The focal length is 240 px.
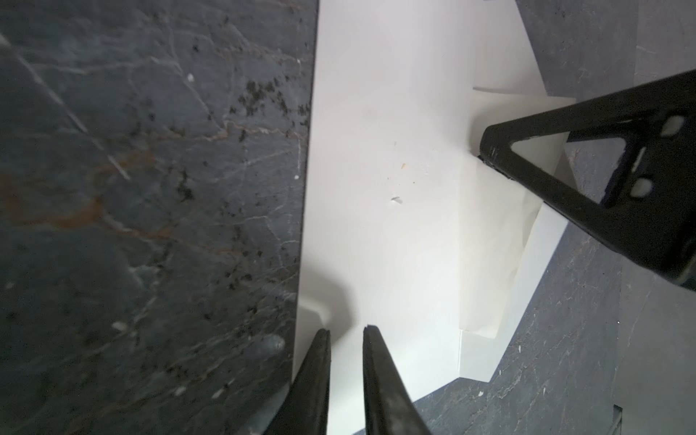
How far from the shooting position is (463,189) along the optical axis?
0.136 m

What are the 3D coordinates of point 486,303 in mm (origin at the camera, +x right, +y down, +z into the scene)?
(92, 60, 160)

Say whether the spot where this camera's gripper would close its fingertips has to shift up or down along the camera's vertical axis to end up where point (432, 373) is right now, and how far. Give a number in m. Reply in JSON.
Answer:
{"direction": "down", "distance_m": 0.036}

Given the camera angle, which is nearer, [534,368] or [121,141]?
[121,141]

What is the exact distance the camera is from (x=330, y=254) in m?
0.098

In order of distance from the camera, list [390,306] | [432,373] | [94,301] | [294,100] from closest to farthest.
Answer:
[94,301] < [294,100] < [390,306] < [432,373]

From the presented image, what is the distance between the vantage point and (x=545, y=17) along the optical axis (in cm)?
20.2

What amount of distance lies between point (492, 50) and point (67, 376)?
0.222 meters

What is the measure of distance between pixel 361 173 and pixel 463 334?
119 millimetres

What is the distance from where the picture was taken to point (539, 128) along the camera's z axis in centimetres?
11.3

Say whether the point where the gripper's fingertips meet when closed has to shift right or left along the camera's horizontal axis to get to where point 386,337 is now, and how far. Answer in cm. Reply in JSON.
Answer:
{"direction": "right", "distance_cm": 2.0}

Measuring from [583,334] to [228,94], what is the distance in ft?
1.389

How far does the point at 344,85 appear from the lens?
97mm

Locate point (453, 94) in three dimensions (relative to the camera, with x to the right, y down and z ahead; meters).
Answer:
(0.056, -0.055, 0.128)

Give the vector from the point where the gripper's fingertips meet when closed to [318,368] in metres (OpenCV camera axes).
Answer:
(-0.008, -0.004, -0.018)

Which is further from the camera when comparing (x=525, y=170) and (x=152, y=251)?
(x=525, y=170)

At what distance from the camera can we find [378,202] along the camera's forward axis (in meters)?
0.107

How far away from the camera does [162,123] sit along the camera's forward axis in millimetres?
69

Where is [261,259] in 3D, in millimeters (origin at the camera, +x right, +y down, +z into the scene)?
(-30, 17, 85)

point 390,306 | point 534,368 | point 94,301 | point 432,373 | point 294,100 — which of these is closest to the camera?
point 94,301

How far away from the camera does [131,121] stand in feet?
0.214

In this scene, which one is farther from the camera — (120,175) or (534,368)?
(534,368)

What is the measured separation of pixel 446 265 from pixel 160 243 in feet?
0.415

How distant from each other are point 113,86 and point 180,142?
0.019 metres

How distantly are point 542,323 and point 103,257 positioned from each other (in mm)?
301

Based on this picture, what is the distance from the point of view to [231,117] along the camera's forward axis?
7.8 cm

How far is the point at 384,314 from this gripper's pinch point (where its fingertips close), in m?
0.026
